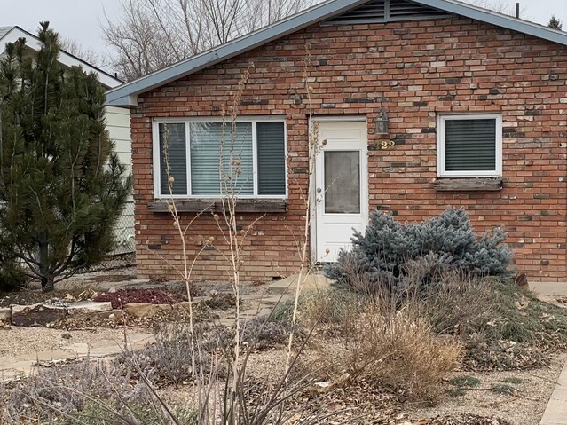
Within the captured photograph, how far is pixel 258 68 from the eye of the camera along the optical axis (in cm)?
1345

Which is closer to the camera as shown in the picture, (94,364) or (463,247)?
(94,364)

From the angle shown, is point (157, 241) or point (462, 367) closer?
point (462, 367)

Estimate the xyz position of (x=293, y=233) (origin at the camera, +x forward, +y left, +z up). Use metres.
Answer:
(13.04, -0.15, -0.32)

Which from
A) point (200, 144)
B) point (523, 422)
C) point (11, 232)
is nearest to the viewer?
point (523, 422)

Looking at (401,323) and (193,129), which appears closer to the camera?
(401,323)

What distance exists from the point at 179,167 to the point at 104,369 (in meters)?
8.27

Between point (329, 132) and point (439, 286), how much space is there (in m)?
5.46

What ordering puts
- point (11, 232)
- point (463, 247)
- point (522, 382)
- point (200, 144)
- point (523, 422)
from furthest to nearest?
point (200, 144)
point (11, 232)
point (463, 247)
point (522, 382)
point (523, 422)

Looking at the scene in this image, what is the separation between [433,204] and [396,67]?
81.4 inches

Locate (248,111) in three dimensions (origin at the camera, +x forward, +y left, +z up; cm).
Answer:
(1352, 54, 154)

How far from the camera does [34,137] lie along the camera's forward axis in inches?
448

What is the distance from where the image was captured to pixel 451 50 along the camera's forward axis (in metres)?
12.6

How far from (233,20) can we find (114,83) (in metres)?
12.5

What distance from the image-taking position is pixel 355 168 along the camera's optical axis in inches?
528

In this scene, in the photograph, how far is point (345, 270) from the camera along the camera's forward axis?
936 cm

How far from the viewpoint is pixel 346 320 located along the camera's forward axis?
25.4 ft

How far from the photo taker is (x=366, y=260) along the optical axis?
30.6ft

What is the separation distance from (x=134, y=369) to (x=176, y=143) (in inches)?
295

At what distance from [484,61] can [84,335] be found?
22.8ft

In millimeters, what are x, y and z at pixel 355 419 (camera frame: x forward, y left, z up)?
(4455, -368, -1058)

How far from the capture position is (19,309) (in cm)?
1001

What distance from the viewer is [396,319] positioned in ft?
22.8
